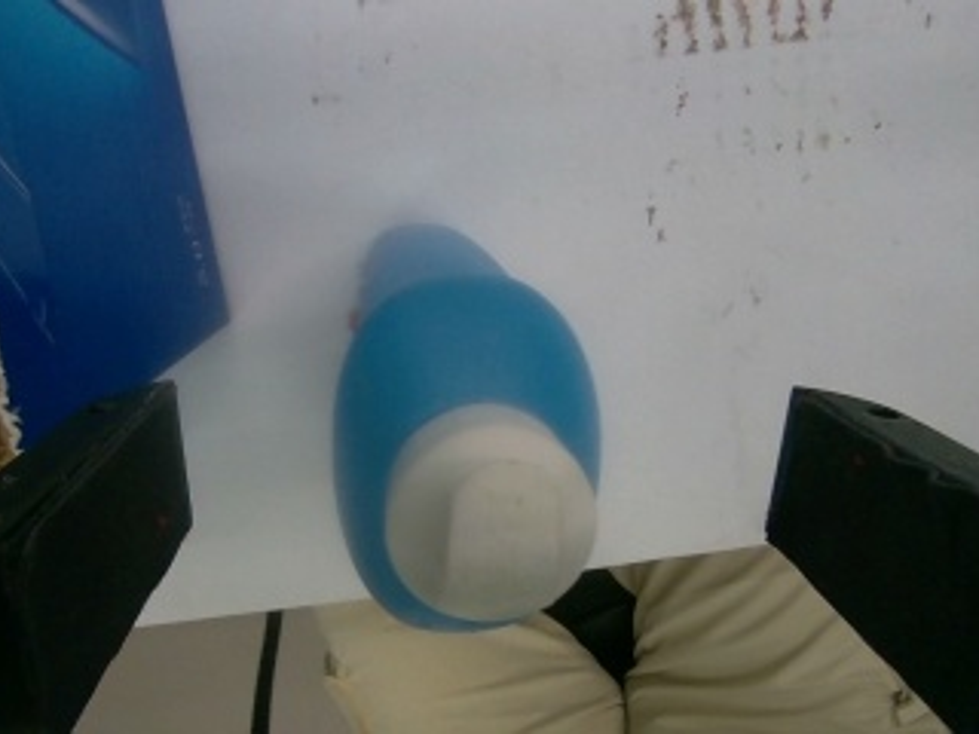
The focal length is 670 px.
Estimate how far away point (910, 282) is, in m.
0.29
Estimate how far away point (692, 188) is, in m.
0.28
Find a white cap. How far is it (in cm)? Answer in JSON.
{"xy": [491, 521], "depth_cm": 9.1}
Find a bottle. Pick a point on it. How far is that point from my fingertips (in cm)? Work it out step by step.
Where the fingertips would meet: at (467, 412), depth ≈ 11.4 cm
Bottle: at (466, 402), depth ≈ 10.9 cm
Forward = object depth − fingertip depth = 10.9 − 11.4 = -0.5 cm
Right of the fingertips ≈ 0.0 cm
Down from the fingertips ≈ -0.2 cm
Distance = √(forward² + right² + down²) = √((-0.5)² + 0.0² + (-0.2)²) = 0.5 cm
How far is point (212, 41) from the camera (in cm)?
25.1
